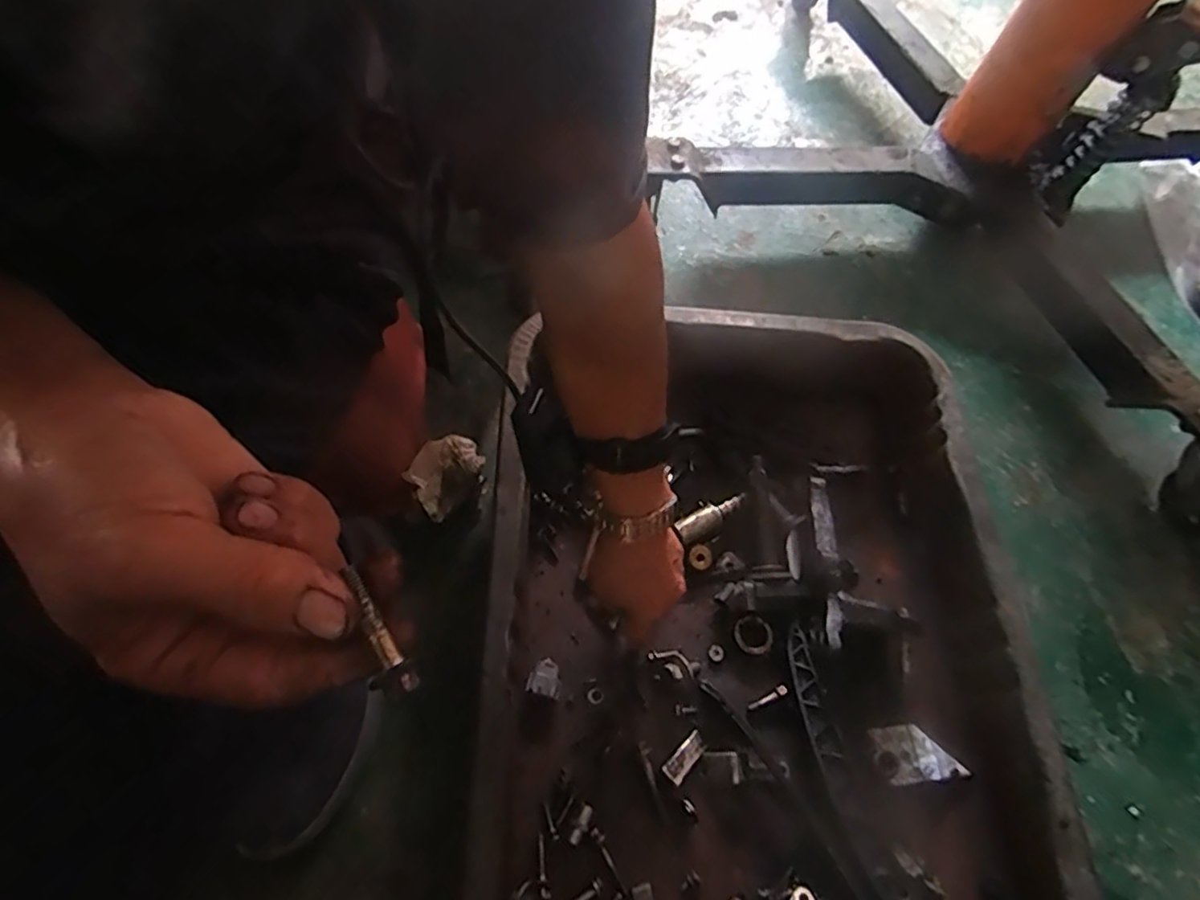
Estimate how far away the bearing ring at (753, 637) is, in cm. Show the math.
Endpoints: (752, 613), (752, 656)
True span ≈ 3.9 cm
Apparent span = 656 - 613 = 43 px
Focal length ≈ 630 px
Depth = focal length · true span / apparent span = 630 · 3.9 / 43 = 57.1 cm
